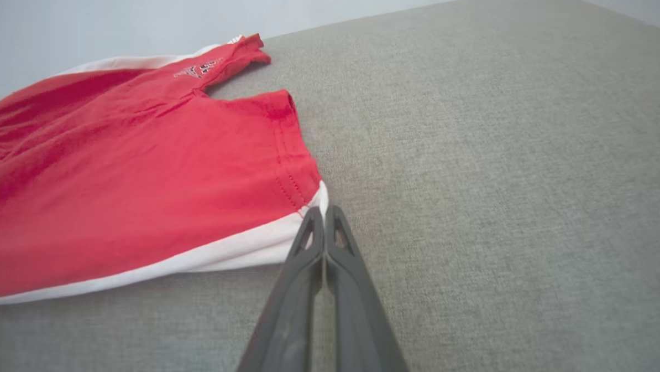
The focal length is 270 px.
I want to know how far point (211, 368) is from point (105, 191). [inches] Roughly 5.9 inches.
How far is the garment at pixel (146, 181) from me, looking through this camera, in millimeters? Roughly 185 millimeters.
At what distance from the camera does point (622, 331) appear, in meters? Roughly 0.091 meters.
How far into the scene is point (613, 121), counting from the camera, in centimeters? Roughly 15.8 centimeters.
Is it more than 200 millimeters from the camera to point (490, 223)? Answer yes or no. No.
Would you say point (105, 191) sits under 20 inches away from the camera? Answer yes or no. Yes.
